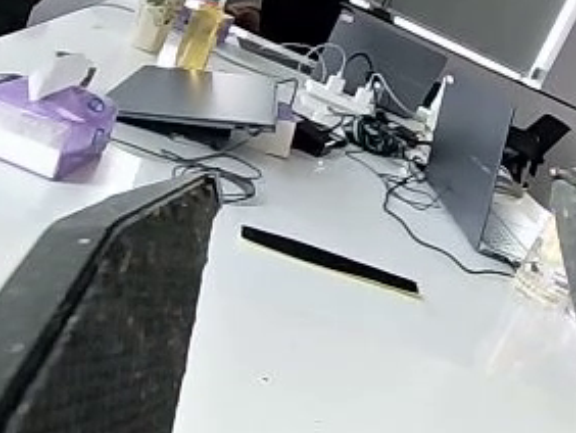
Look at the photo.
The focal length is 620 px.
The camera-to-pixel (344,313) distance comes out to 24.2 inches.
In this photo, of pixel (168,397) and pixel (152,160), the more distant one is pixel (152,160).
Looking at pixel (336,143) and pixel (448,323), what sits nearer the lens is pixel (448,323).
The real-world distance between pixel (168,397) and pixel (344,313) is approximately 21.1 inches.
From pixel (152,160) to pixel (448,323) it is 15.5 inches.
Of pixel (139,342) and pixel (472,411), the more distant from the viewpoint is pixel (472,411).
